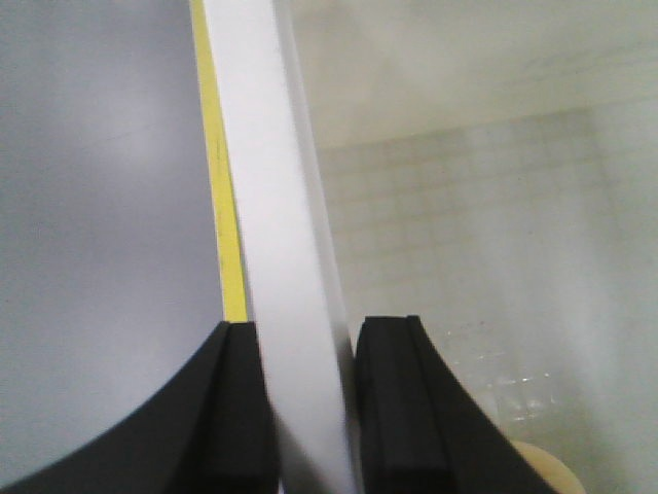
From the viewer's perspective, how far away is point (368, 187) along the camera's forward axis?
34.0cm

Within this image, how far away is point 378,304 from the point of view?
0.321 metres

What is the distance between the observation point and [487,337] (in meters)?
0.318

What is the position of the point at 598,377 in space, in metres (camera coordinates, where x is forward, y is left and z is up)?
(0.317, -0.175, -0.095)

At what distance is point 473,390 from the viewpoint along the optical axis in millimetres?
313

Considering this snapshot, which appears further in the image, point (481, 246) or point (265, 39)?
point (481, 246)

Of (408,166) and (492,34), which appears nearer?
(492,34)

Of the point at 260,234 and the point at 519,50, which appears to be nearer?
the point at 260,234

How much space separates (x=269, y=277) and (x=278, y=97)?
37mm

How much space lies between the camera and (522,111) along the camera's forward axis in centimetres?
33.8

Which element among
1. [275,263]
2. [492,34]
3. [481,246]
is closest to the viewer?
[275,263]

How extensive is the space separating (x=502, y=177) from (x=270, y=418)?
11.45 inches

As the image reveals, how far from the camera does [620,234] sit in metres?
0.337

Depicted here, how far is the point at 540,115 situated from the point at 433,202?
0.320 ft

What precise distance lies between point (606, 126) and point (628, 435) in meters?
0.202

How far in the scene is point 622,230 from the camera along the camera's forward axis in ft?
1.111

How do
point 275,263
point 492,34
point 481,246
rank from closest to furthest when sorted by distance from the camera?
point 275,263, point 492,34, point 481,246

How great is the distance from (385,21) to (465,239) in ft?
0.543

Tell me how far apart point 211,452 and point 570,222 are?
0.316m

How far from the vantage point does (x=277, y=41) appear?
10.6 cm

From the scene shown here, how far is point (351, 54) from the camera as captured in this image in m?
0.226

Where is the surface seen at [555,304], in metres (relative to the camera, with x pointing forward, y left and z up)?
(0.321, -0.150, -0.050)

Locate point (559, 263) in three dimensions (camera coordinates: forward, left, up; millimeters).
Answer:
(325, -154, -25)
